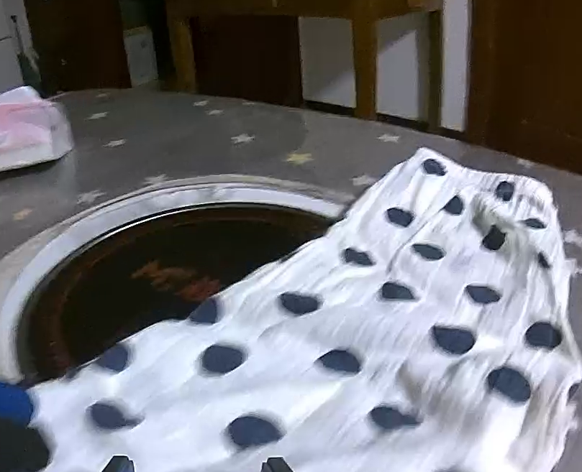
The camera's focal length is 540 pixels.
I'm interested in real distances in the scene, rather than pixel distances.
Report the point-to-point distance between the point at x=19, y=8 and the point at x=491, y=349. 4007 millimetres.
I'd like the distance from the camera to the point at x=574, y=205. 411 millimetres.
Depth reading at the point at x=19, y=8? 3252 millimetres.
